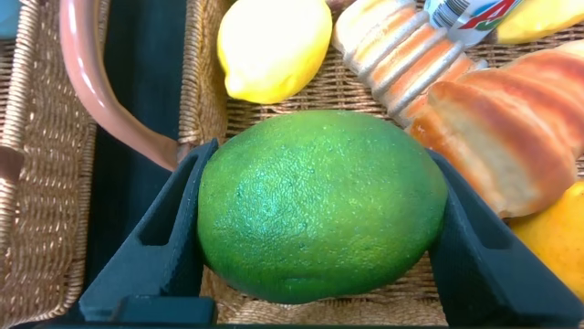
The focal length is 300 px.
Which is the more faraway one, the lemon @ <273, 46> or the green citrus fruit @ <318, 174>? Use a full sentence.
Between the lemon @ <273, 46> and the green citrus fruit @ <318, 174>, the one lying at greater depth is the lemon.
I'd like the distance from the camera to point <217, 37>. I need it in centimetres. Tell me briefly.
Point <217, 37> has a depth from the camera of 17.8 cm.
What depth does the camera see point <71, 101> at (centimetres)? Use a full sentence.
As far as I can tell, point <71, 101> is 20.5 cm from the camera.
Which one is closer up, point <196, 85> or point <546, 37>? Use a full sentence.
Of point <196, 85> and point <546, 37>, the shallower in depth is point <196, 85>.
